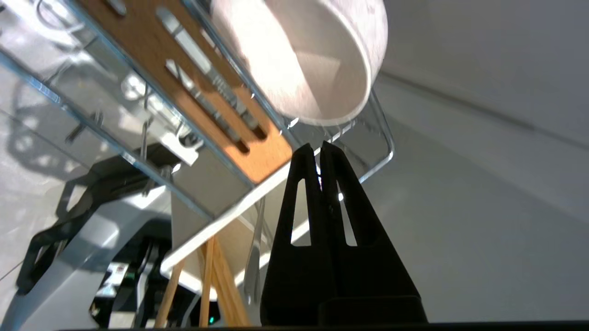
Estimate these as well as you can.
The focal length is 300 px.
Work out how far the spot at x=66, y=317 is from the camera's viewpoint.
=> 24.5 in
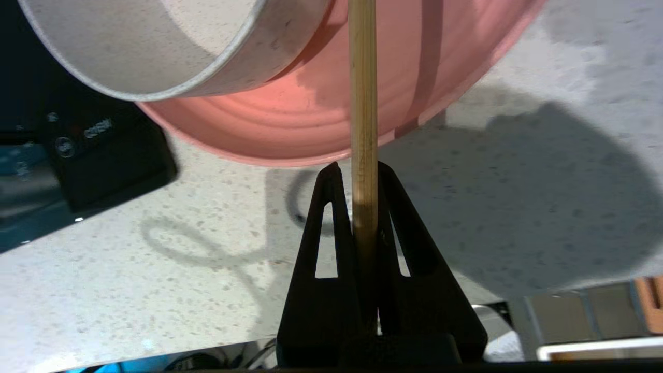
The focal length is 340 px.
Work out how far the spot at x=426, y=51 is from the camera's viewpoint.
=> 4.8 in
